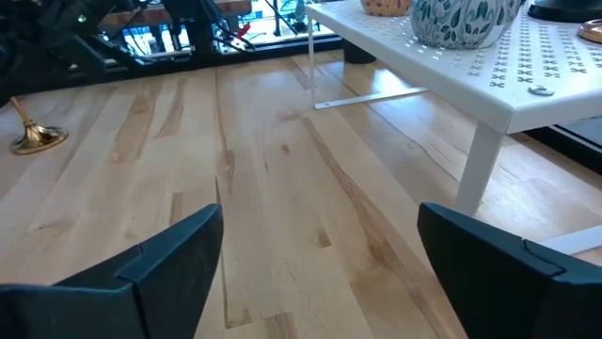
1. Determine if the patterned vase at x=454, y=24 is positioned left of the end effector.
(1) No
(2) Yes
(1) No
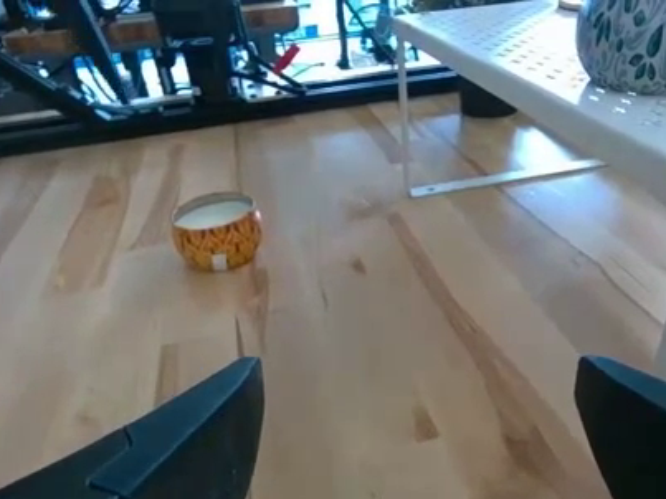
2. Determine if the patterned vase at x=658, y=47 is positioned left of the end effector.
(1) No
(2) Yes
(1) No
